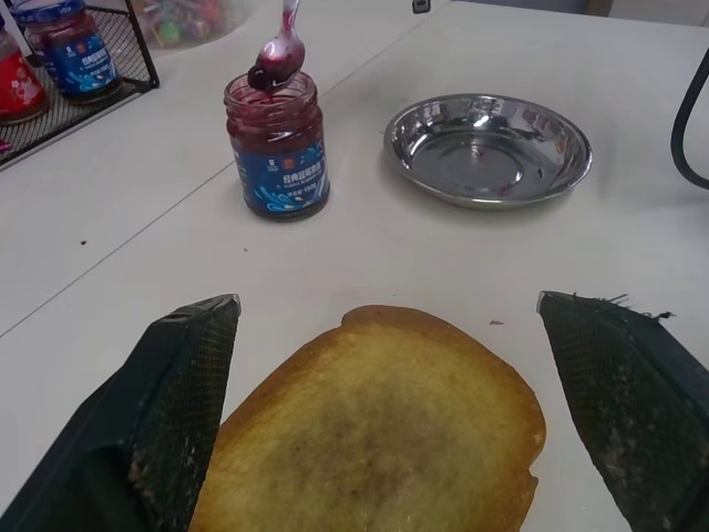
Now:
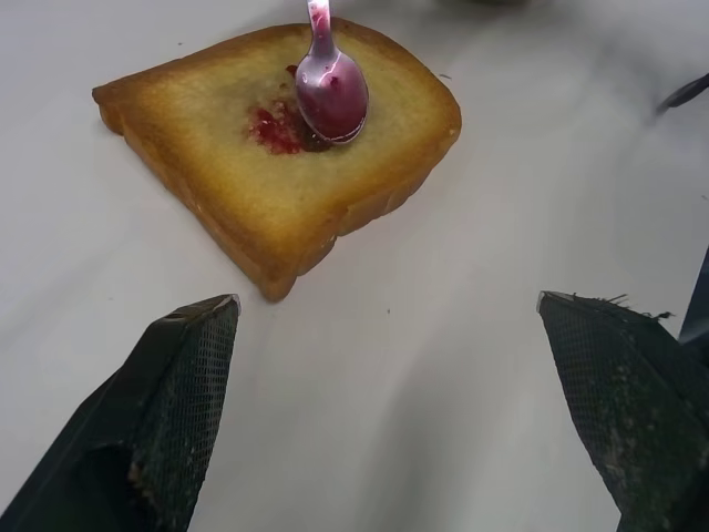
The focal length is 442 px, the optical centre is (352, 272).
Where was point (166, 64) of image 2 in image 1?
hidden
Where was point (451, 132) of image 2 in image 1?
[537, 439]
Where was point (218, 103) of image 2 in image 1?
[266, 487]
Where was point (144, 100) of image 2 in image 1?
hidden
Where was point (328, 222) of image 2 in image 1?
out of view
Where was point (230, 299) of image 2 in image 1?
on the gripper
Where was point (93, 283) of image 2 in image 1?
out of view
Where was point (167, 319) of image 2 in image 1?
on the gripper
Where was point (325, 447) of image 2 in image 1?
out of view
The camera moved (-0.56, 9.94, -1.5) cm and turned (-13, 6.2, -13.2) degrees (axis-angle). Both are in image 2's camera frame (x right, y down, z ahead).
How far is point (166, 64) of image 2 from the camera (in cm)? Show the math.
In image 1: hidden, so can't triangulate
Estimated depth ≈ 18.6 cm
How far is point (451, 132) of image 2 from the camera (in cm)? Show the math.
In image 1: (537, 439)
Lens distortion: small
Without the rotation = (537, 439) rotated by (13, -6.2, 13.2) degrees = (446, 357)
Disparity in y = 357 - 132 = 225 px
Pixels from centre = 357 - 272 = 85 px
Depth = (focal length · move down - pixels from centre · move ahead) / disparity = (442 · 9.94 - 85 · (-1.5)) / 225 = (4393.48 - (-127.5)) / 225 = 4520.98 / 225 = 20.1 cm
